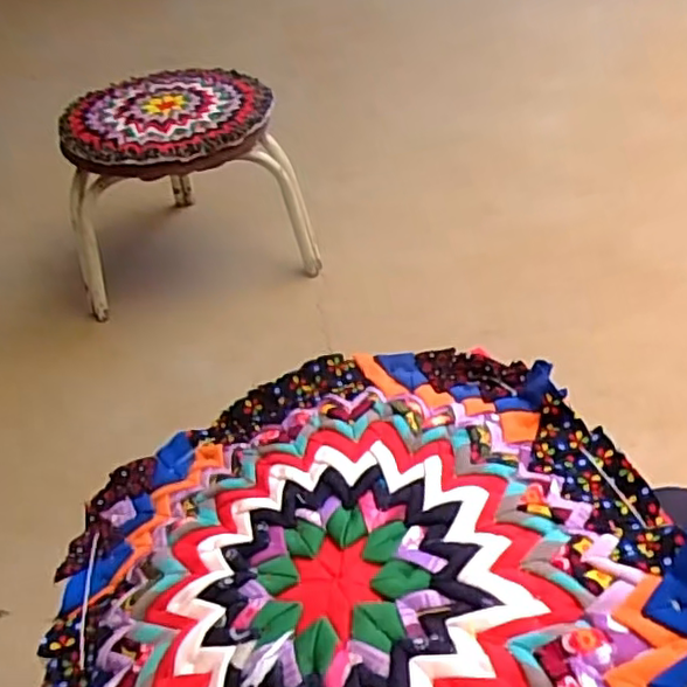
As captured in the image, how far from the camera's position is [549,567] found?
0.237 meters

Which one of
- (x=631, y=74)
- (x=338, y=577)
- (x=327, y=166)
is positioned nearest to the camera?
(x=338, y=577)

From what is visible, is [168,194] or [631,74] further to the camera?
[631,74]

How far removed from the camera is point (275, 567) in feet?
0.859

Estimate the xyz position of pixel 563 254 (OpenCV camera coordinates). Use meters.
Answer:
(0.335, -0.136, 1.109)

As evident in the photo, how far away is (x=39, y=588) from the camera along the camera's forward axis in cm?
74.7

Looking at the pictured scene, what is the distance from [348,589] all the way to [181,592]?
64mm

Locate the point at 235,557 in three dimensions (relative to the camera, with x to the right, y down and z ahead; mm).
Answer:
(-40, 79, 269)

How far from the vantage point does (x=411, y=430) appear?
0.979ft

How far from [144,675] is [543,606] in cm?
13.6

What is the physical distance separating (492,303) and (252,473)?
789 millimetres

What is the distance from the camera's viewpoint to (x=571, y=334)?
3.229 feet

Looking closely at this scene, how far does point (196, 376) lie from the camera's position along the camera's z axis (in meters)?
0.948

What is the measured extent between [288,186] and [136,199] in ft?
1.202

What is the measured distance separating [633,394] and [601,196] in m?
0.430

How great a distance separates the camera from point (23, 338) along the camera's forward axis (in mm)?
964

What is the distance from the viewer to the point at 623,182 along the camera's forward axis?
122.3cm

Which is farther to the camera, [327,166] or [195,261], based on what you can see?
[327,166]

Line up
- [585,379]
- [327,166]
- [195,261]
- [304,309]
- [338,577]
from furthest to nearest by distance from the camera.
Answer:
[327,166]
[195,261]
[304,309]
[585,379]
[338,577]

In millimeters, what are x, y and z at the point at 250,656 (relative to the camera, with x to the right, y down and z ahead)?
(-30, 102, 239)

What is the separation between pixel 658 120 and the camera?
1360 millimetres

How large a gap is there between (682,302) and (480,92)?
0.668 m

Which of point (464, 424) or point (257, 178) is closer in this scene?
point (464, 424)
